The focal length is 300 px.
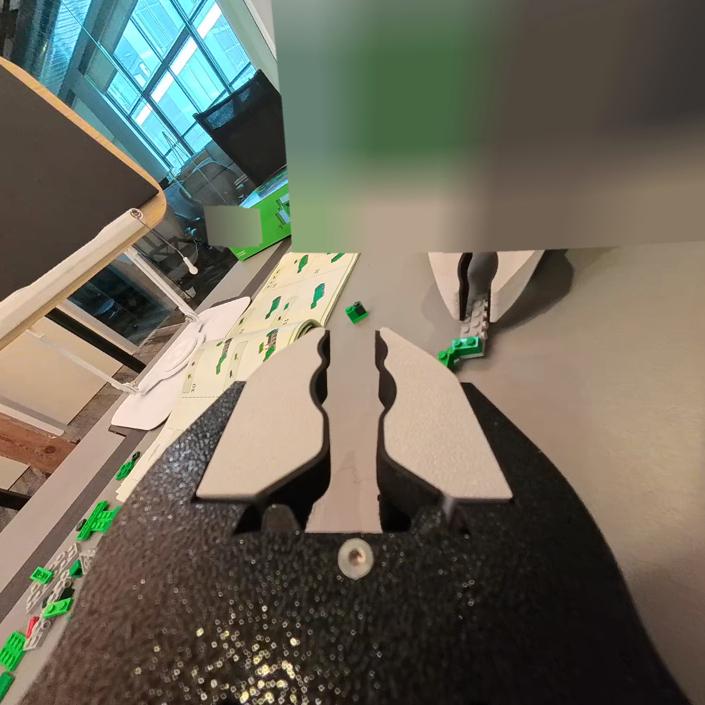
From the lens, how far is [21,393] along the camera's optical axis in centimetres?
264.2

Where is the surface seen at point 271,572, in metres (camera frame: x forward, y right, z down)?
(0.048, -0.013, 0.035)

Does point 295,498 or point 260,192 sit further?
point 260,192

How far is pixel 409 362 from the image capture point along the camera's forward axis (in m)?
0.104

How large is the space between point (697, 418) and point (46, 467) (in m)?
2.648

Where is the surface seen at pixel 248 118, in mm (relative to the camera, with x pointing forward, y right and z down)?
(1291, -454, -1022)

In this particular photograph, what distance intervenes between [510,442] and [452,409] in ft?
0.053

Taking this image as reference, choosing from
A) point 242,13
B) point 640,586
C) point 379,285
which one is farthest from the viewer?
point 242,13

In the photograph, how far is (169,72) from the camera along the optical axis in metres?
4.206

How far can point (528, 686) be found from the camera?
0.123ft

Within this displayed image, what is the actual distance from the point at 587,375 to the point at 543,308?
0.169ft

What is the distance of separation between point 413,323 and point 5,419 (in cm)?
247.3

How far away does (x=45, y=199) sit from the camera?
32.6 centimetres

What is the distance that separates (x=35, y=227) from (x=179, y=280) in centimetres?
281.1

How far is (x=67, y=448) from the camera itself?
6.048 ft

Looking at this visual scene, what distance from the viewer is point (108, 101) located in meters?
4.446

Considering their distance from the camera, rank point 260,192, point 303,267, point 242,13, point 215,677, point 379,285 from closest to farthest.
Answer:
point 215,677
point 379,285
point 303,267
point 260,192
point 242,13

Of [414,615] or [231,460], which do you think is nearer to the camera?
[414,615]

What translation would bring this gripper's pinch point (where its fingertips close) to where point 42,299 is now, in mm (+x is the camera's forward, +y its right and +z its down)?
(155, -315, -45)

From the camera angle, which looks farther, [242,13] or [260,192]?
[242,13]

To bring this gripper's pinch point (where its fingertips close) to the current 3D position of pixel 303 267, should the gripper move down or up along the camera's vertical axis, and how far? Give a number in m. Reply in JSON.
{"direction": "up", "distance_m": 0.114}

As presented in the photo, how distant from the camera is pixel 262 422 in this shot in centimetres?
8.0

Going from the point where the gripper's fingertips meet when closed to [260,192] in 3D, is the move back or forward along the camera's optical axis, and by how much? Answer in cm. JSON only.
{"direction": "forward", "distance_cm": 46.2}

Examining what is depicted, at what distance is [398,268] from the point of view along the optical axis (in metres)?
0.294

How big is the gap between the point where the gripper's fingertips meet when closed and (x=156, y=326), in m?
4.135

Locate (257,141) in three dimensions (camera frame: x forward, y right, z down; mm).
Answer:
(1302, -416, -929)

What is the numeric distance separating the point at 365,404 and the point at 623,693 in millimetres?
168
